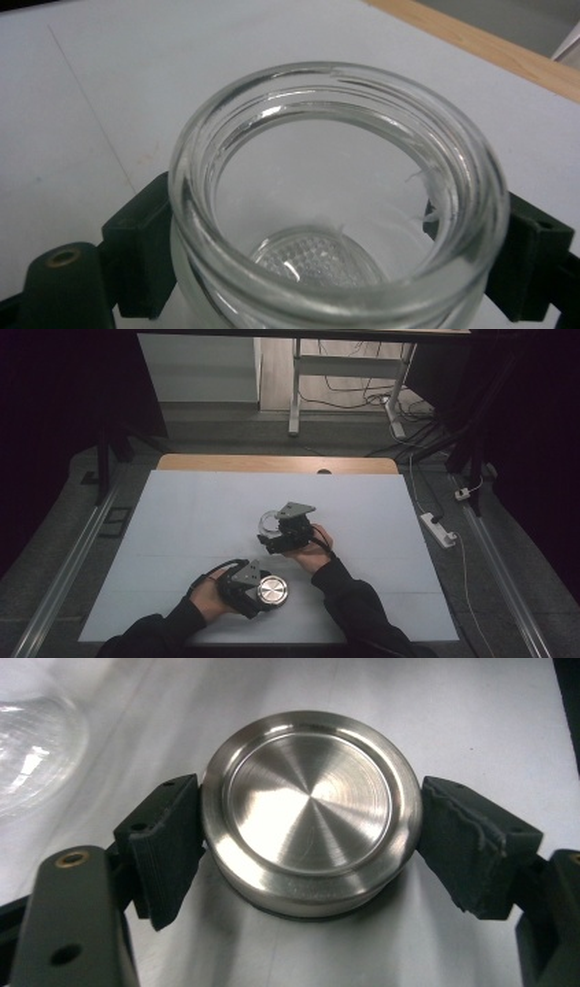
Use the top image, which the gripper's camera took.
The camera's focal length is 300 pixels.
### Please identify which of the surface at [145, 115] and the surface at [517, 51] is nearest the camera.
The surface at [145, 115].

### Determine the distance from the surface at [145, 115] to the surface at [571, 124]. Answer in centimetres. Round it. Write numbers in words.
Thirty-one centimetres.

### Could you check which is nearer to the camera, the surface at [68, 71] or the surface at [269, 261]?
The surface at [269, 261].

